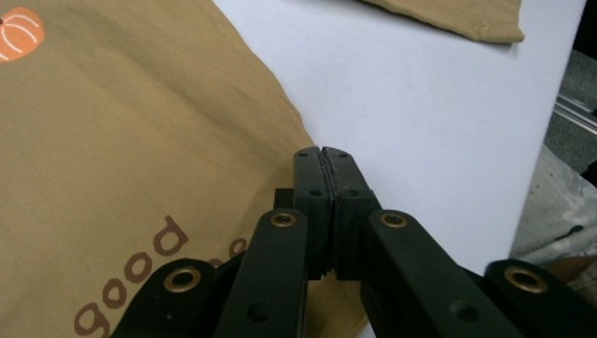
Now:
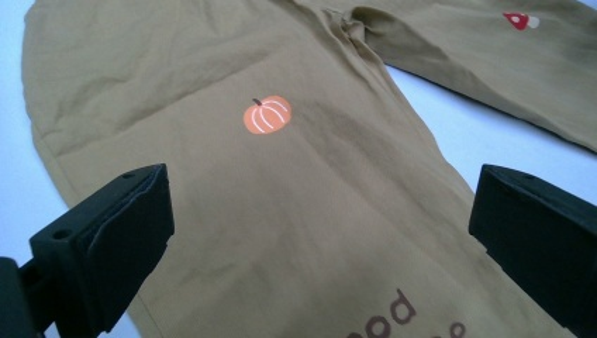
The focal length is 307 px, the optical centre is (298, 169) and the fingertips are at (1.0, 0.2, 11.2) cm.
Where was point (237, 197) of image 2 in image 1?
out of view
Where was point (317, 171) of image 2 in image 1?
[80, 96]
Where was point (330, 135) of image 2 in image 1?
[95, 49]
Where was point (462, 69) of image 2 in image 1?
out of view
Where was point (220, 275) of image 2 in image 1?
out of view
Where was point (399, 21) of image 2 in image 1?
out of view
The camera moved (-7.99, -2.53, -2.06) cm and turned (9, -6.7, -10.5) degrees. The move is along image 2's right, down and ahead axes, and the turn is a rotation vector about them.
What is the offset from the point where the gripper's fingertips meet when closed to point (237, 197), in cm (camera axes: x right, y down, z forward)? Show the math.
Match in image 1: out of view, so can't triangulate
Estimated depth ≈ 14.9 cm
Right of the camera = (x − centre x) × depth / focal length = (237 − 298) × 14.9 / 307 = -3.0 cm
Down from the camera = (y − centre y) × depth / focal length = (197 − 169) × 14.9 / 307 = 1.4 cm
From the fingertips = (right, down, depth) − fingertips = (-3.0, 1.4, 14.9) − (1.0, 0.2, 11.2) = (-4.0, 1.2, 3.7) cm
Would the fingertips close on that exact spot? no
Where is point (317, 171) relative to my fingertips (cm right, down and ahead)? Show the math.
Match in image 1: (80, 96)
Lens distortion: small
Corrected for the turn = (80, 96) rotated by (-9, 6.7, 10.5) degrees = (146, 117)
Shift in x = 146 − 317 = -171 px
Pixels from centre = 146 − 298 = -152 px
Depth = (focal length × move right − pixels from centre × move ahead) / shift = (307 × (-7.99) − (-152) × (-2.06)) / (-171) = (-2452.93 − 313.12) / (-171) = -2766.05 / (-171) = 16.2 cm
Right of the camera = (x − centre x) × depth / focal length = (317 − 298) × 16.2 / 307 = 1.0 cm
Down from the camera = (y − centre y) × depth / focal length = (171 − 169) × 16.2 / 307 = 0.1 cm
From the fingertips = (right, down, depth) − fingertips = (1.0, 0.1, 16.2) − (1.0, 0.2, 11.2) = (0.0, -0.1, 5.0) cm
Would the fingertips close on that exact spot? no
